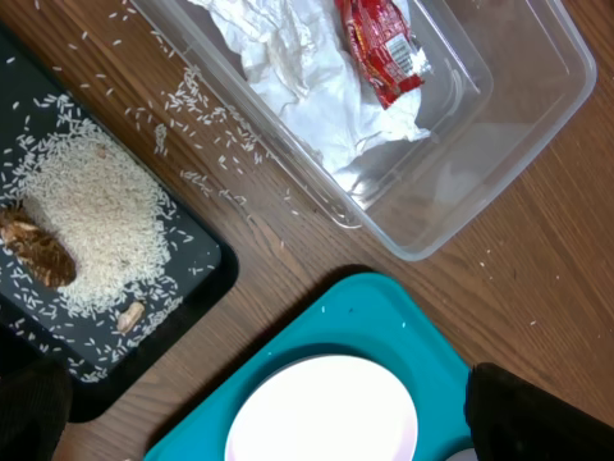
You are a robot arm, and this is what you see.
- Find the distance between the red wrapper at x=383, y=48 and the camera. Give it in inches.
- The red wrapper at x=383, y=48 sits about 12.6 inches away.
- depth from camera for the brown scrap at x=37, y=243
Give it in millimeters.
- 304 millimeters from the camera.
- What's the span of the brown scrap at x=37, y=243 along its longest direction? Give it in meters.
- About 0.074 meters, I think.
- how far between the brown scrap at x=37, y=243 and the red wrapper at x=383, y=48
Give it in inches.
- About 11.8 inches, straight-line.
